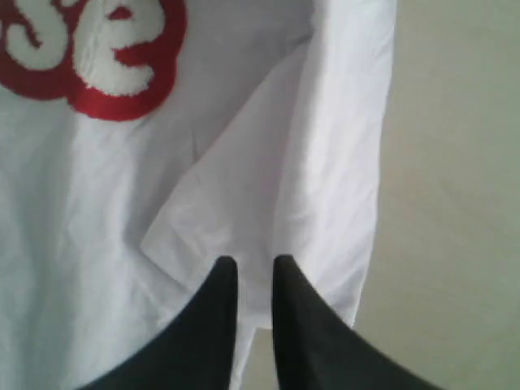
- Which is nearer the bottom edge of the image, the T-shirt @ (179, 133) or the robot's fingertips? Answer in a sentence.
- The robot's fingertips are nearer the bottom of the image than the T-shirt @ (179, 133).
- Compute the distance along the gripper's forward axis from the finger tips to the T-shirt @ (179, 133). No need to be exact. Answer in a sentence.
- The T-shirt @ (179, 133) lies ahead of the gripper tips, along the gripper axis, by 9 cm.
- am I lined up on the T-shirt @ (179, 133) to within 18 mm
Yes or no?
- no
